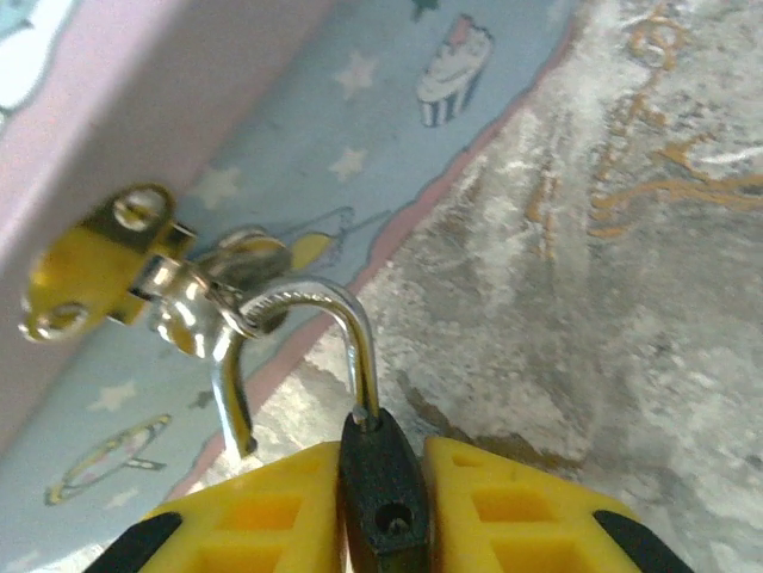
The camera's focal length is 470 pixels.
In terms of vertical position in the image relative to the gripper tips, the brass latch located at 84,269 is further up.
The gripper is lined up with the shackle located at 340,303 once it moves 0.3 in left and 1.4 in up.
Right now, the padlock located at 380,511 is 0.9 in from the gripper tips.
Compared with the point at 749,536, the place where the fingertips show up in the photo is higher.
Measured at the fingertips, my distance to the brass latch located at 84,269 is 2.6 in.
